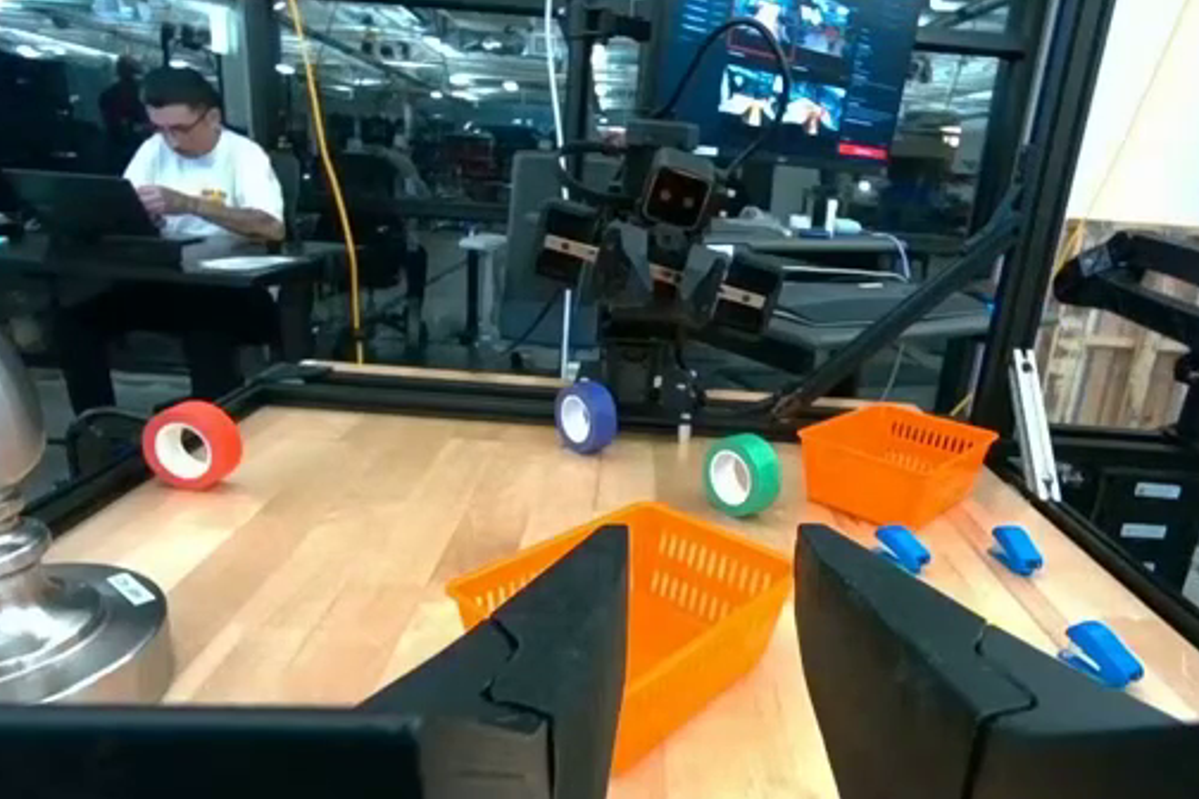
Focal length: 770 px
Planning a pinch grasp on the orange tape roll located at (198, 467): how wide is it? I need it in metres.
0.069 m

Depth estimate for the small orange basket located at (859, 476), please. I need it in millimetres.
599 mm

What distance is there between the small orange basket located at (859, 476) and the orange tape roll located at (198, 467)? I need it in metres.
0.495 m

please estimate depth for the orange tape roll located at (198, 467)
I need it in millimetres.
559 mm

